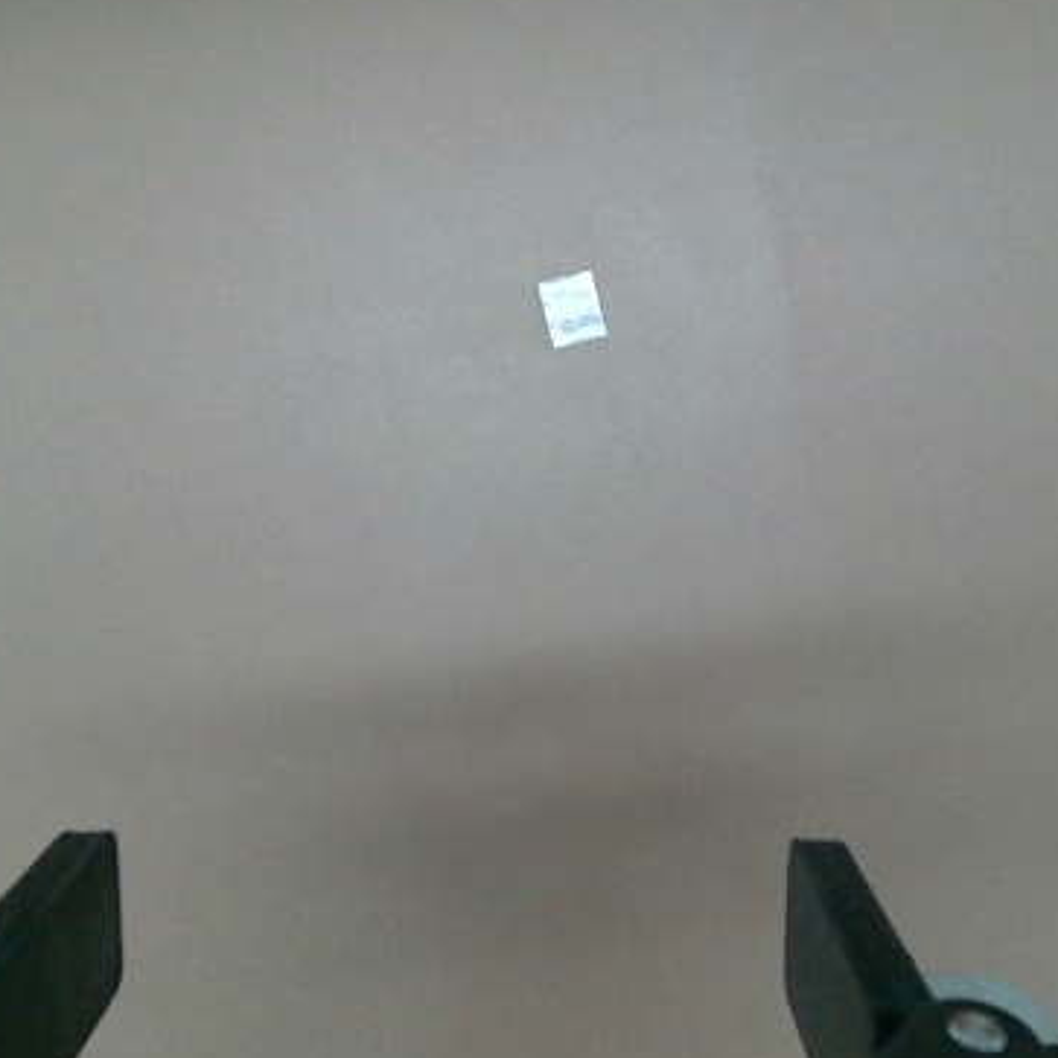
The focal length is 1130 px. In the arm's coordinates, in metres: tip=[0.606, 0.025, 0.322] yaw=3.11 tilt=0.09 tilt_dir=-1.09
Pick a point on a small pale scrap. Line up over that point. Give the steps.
Small pale scrap: at (572, 313)
Going straight down, the gripper lands at: (541, 573)
Gap right in the picture ≈ 0.015 m
Gap up in the picture ≈ 0.114 m
Picture right, in the arm's axes = (cos(yaw), sin(yaw)) = (cos(3.11), sin(3.11)) = (-1.000, 0.032)
Picture up, in the arm's axes = (-sin(yaw), cos(yaw)) = (-0.032, -1.000)
Move = gap right * picture right + gap up * picture up = 0.015 * (-1.000, 0.032) + 0.114 * (-0.032, -1.000) = (-0.019, -0.114) m
New position = tip + move = (0.606, 0.025) + (-0.019, -0.114) = (0.587, -0.089) m
Length of the move = sqrt((-0.019)^2 + (-0.114)^2) = 0.116 m
Already lined up (within 0.02 m)? 0.116 >= 0.02, so no
